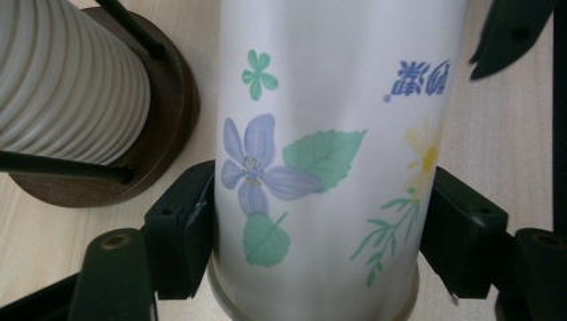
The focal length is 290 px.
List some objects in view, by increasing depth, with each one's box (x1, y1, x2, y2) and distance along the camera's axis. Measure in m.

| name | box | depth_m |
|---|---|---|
| white cup stack | [0, 0, 150, 165] | 0.101 |
| brown wooden cup holder | [11, 8, 199, 207] | 0.144 |

